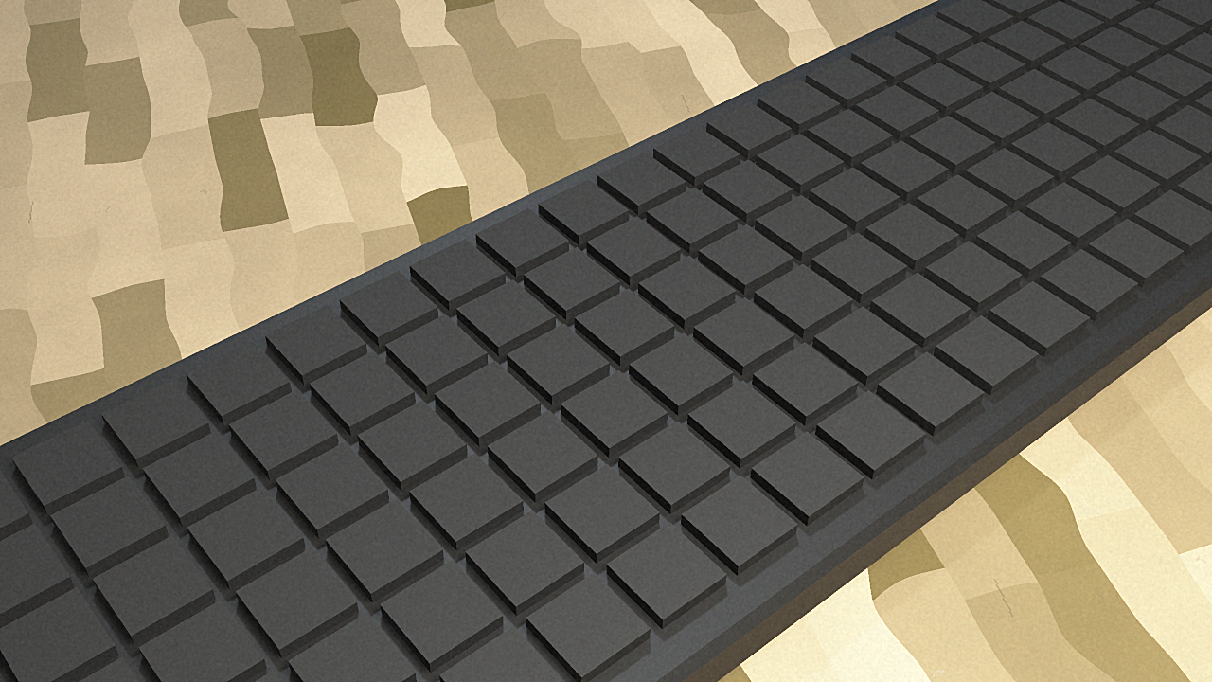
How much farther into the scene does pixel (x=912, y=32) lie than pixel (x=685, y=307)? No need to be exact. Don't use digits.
Nine centimetres
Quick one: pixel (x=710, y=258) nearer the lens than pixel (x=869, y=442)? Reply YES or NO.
NO
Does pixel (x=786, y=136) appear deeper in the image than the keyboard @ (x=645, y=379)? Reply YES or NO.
YES
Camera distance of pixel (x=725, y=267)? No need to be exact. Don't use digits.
Thirty-one centimetres
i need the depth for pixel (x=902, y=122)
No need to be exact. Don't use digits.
Thirty-six centimetres
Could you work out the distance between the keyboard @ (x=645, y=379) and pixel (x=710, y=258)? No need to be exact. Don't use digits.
Four centimetres
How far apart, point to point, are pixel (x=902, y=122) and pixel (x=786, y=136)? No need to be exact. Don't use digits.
Three centimetres
